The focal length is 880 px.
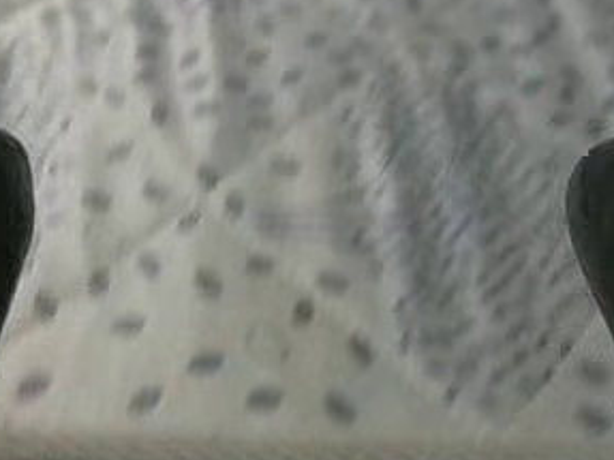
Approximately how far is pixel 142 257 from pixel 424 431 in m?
0.083

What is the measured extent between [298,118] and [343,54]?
3.4 cm

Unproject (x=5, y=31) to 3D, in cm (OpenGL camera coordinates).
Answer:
(-9.7, 6.4, -27.0)

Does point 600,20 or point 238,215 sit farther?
point 600,20

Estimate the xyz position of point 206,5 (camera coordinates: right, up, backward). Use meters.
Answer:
(-0.034, 0.076, -0.289)

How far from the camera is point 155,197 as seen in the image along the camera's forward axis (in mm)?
241

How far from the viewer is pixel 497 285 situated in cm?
24.1

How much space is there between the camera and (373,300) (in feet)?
0.764

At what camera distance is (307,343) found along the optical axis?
0.223 meters

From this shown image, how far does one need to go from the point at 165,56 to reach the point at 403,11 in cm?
8.6

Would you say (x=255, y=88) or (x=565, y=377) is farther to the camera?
(x=255, y=88)

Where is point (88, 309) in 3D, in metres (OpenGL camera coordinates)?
(-0.055, -0.020, -0.220)

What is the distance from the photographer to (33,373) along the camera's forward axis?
0.685 feet

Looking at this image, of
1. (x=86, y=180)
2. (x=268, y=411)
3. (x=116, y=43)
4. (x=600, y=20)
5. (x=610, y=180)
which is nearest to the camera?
(x=610, y=180)

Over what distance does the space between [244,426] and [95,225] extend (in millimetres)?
67

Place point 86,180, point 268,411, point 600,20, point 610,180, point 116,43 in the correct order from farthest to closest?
1. point 600,20
2. point 116,43
3. point 86,180
4. point 268,411
5. point 610,180

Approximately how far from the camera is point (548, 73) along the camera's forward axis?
0.292 m

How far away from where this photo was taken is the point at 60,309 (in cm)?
21.9

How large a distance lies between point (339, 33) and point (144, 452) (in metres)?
0.152

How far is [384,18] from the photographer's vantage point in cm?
29.7

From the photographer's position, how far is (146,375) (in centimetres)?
21.2

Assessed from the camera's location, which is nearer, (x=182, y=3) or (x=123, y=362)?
(x=123, y=362)

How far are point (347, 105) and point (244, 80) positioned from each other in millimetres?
33
